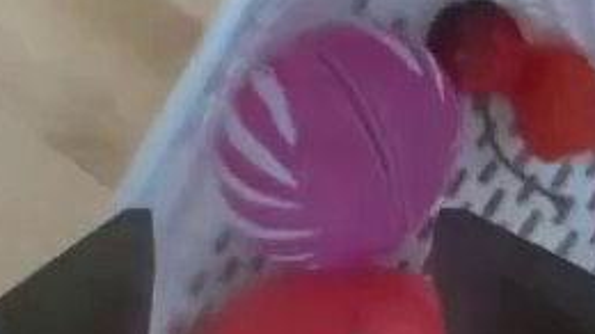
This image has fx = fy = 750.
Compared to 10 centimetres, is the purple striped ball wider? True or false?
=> false
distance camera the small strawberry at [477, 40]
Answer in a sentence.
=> The small strawberry at [477, 40] sits about 17.4 centimetres away.
